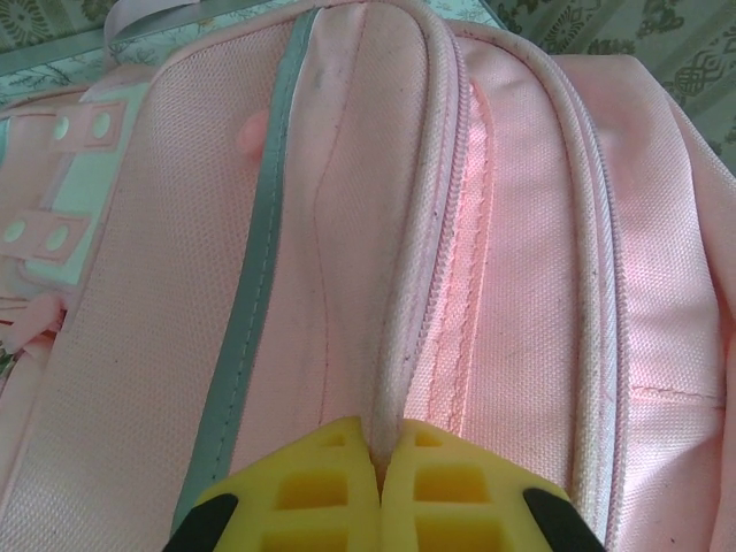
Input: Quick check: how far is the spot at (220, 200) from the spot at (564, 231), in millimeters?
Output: 105mm
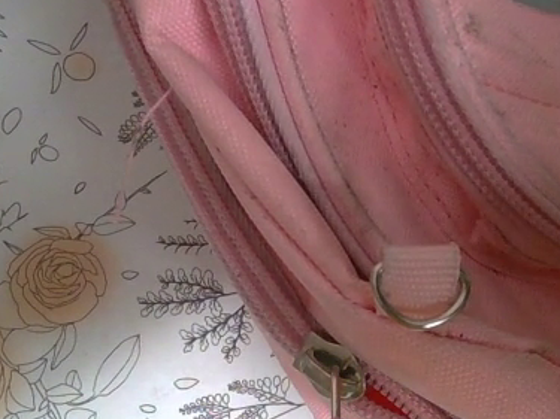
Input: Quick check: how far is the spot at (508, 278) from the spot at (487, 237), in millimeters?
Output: 11mm
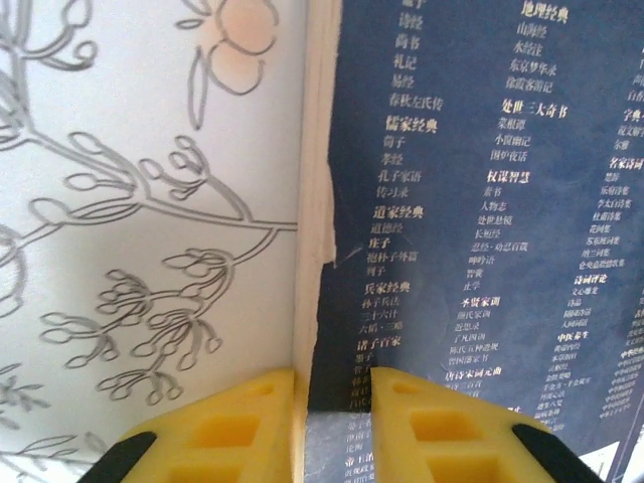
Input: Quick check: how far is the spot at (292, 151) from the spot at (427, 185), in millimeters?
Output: 28mm
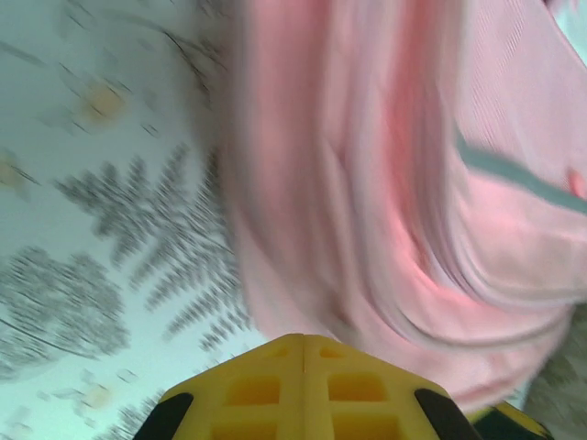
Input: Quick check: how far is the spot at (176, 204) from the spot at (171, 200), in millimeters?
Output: 3mm
